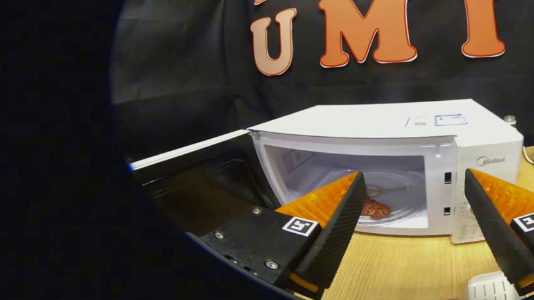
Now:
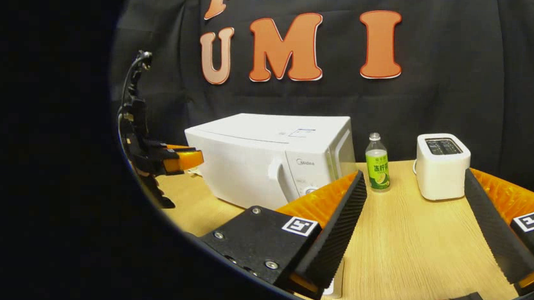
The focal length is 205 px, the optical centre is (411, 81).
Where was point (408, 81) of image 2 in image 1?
[511, 60]
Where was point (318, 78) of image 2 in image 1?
[412, 58]
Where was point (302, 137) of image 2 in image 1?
[460, 123]
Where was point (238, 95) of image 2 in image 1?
[304, 86]
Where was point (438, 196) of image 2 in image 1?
out of view
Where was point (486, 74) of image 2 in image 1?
out of view
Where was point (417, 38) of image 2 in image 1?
[517, 14]
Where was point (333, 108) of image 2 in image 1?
[431, 94]
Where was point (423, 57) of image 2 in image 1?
[526, 35]
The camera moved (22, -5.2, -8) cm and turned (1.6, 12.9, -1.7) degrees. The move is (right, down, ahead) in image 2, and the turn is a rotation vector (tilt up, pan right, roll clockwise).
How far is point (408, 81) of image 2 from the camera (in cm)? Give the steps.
Same point in image 1: (511, 60)
Lens distortion: too large to triangulate
Estimated depth ≈ 81.0 cm
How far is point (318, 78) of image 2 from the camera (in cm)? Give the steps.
Same point in image 1: (412, 58)
Lens distortion: too large to triangulate
Estimated depth ≈ 74.9 cm
